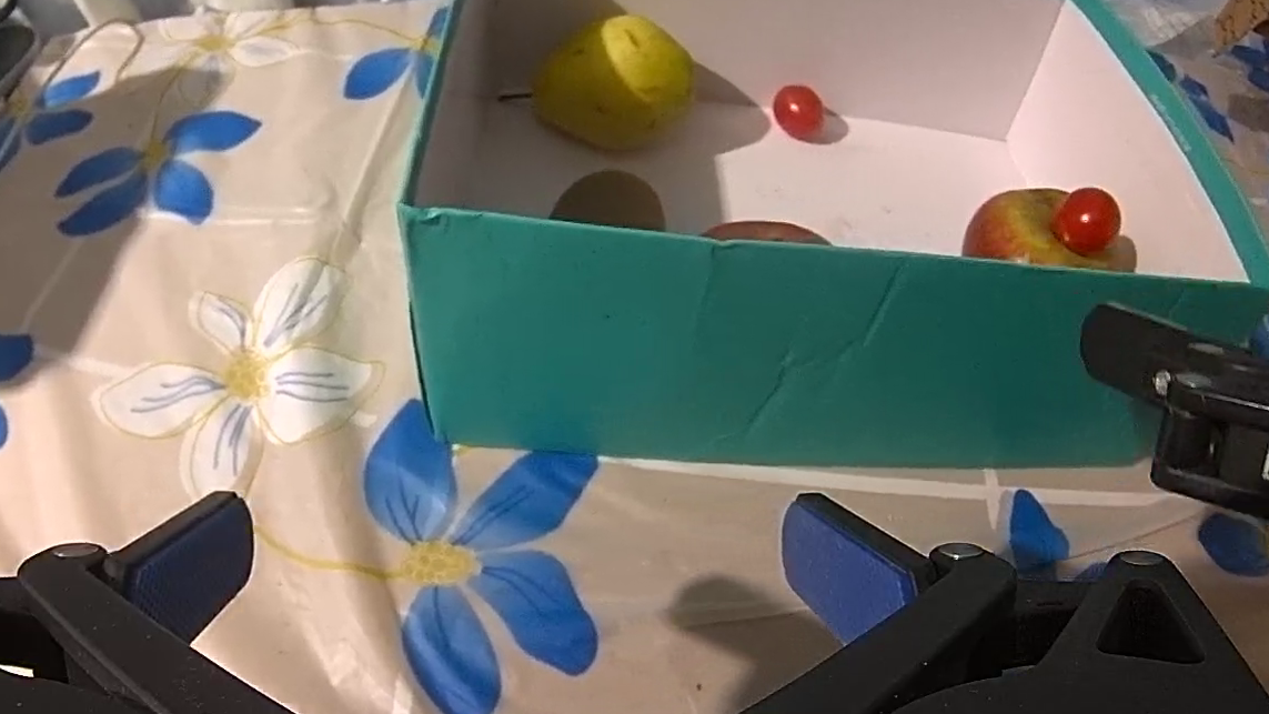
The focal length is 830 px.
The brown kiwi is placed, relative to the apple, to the left in this shot.
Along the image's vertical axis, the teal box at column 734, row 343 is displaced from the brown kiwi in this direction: down.
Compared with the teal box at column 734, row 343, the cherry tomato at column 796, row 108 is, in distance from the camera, farther.
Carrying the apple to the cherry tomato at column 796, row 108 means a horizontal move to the left in the frame.
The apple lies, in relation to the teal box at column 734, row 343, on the right side of it in the image.
